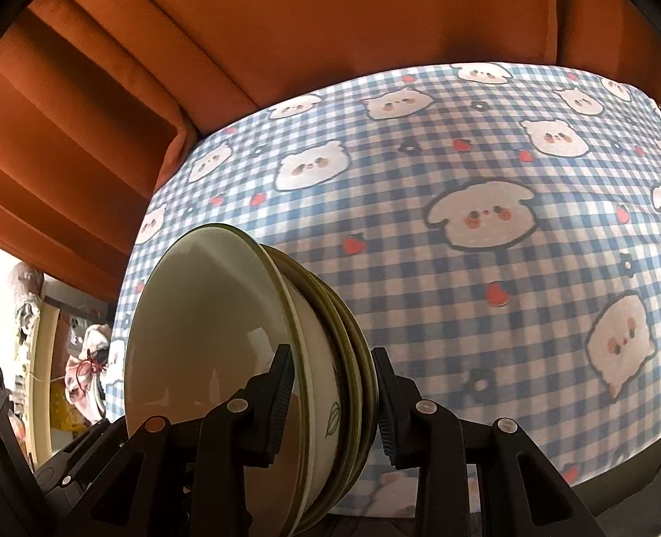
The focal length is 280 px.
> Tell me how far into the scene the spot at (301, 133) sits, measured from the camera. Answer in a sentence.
The camera's distance to the spot at (301, 133) comes out to 383mm.
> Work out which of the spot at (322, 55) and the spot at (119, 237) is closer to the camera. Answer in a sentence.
In this photo, of the spot at (322, 55) and the spot at (119, 237), the one closer to the camera is the spot at (322, 55).
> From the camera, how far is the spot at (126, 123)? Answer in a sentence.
Looking through the camera, the spot at (126, 123) is about 420mm away.
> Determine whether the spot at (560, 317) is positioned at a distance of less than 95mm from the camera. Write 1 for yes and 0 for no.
0
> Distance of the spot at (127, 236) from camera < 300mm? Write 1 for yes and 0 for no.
0
